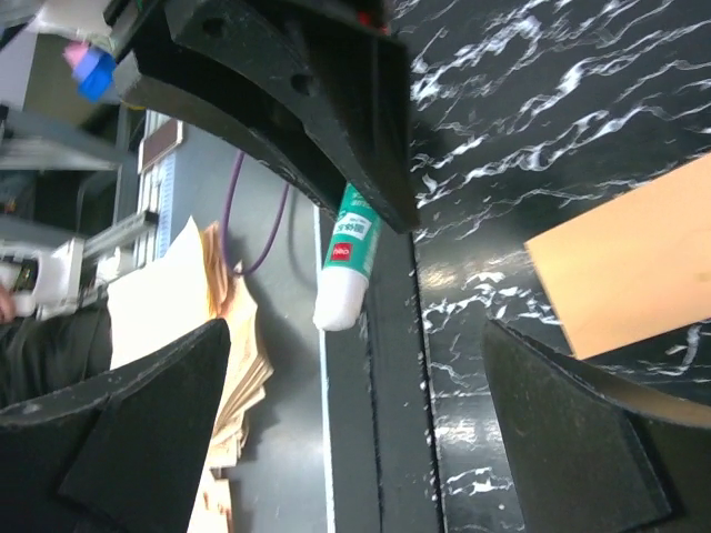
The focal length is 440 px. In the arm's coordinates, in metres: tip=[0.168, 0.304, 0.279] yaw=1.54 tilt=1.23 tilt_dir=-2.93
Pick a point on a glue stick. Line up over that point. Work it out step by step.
Glue stick: pixel (347, 271)
Spot straight below the gripper: (542, 366)
Offset right in the image ≈ -0.010 m
Offset up in the image ≈ 0.024 m
Image right, in the arm's axes = (cos(yaw), sin(yaw)) = (cos(1.54), sin(1.54)) = (0.031, 1.000)
Image up, in the arm's axes = (-sin(yaw), cos(yaw)) = (-1.000, 0.031)
Move = offset right × image right + offset up × image up = -0.010 × (0.031, 1.000) + 0.024 × (-1.000, 0.031) = (-0.024, -0.009) m
Target = tip + move = (0.168, 0.304) + (-0.024, -0.009) = (0.144, 0.295) m
Length of the move = √((-0.024)² + (-0.009)²) = 0.026 m
Lined up before moving (within 0.02 m)? 0.026 ≥ 0.02, so no
